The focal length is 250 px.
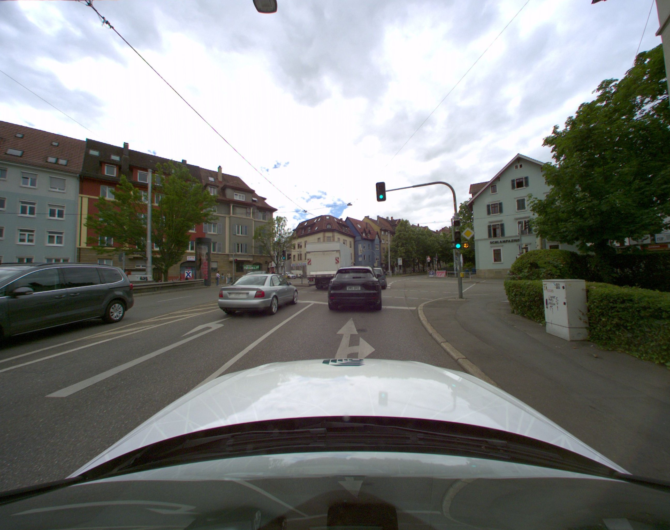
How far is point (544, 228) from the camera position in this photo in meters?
8.40

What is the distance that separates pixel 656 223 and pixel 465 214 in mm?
60848

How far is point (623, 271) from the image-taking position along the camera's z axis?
855cm

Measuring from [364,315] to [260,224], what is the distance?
144 ft

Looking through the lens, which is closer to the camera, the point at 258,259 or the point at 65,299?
the point at 65,299

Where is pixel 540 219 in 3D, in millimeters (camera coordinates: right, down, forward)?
(7506, -1623, 9361)

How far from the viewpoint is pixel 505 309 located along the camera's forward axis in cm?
743

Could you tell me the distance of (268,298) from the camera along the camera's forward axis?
789 cm

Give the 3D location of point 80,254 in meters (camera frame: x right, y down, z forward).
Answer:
(-32.94, -1.18, 31.88)

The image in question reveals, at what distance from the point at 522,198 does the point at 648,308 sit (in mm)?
37926

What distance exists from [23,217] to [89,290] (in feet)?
125

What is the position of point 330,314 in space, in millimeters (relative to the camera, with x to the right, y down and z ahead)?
(-295, 1710, 8471)

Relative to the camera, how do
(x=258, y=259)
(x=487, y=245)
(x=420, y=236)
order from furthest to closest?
1. (x=420, y=236)
2. (x=258, y=259)
3. (x=487, y=245)

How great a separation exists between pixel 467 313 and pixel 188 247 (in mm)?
22893

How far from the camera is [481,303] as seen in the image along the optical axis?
29.9 ft

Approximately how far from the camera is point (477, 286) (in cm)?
2017

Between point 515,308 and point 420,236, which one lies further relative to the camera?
point 420,236

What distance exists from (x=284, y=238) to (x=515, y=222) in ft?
115

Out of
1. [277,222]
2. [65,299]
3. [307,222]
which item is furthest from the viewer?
[307,222]

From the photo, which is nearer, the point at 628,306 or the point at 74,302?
the point at 628,306

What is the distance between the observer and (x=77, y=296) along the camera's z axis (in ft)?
20.0

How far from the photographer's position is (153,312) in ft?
29.4

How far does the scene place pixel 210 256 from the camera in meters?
25.3
